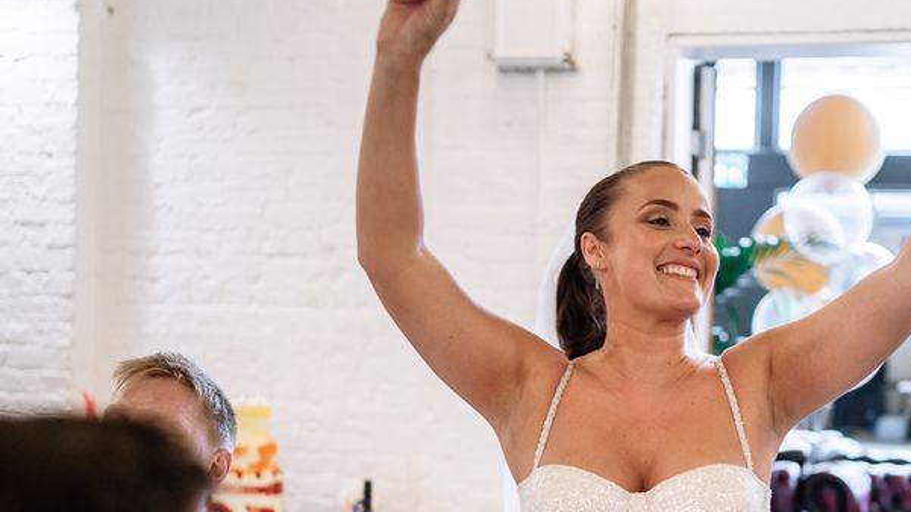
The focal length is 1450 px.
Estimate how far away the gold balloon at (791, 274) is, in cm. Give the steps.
Edge pixels: (754, 268), (828, 275)
Real span ≈ 38.0 cm
Apparent span = √((828 - 754)² + (275 - 268)²) = 74 px
Distance = focal length × real span / apparent span = 1450 × 38.0 / 74 = 744.6 cm
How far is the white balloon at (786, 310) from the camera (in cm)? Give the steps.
Edge pixels: (751, 318), (819, 295)
Real span ≈ 41.1 cm
Apparent span = √((819 - 751)² + (318 - 295)²) = 72 px
Distance = focal length × real span / apparent span = 1450 × 41.1 / 72 = 827.7 cm
